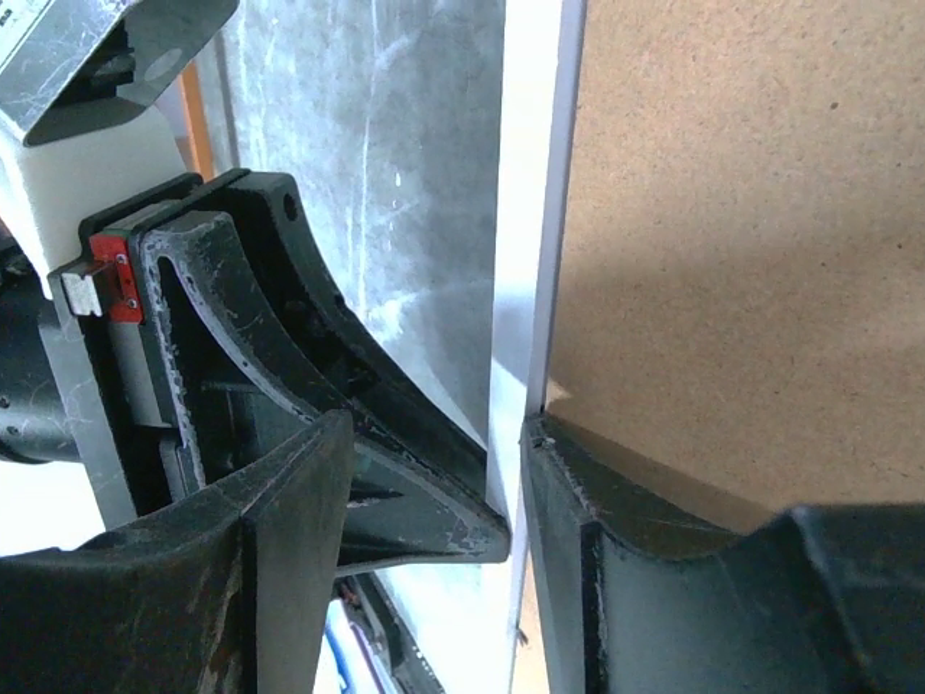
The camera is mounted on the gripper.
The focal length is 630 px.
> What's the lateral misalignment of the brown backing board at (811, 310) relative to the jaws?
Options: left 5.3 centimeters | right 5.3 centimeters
right 5.3 centimeters
